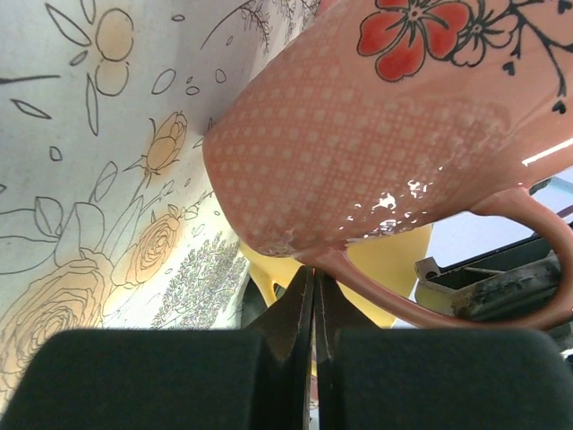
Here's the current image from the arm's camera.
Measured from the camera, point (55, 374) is 3.3 centimetres away.
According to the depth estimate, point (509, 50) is 8.5 centimetres from the camera.
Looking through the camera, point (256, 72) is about 15.4 centimetres away.
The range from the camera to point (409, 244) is 21.0 centimetres.
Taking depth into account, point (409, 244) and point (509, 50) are 13.8 centimetres apart.
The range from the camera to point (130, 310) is 13.8 centimetres.
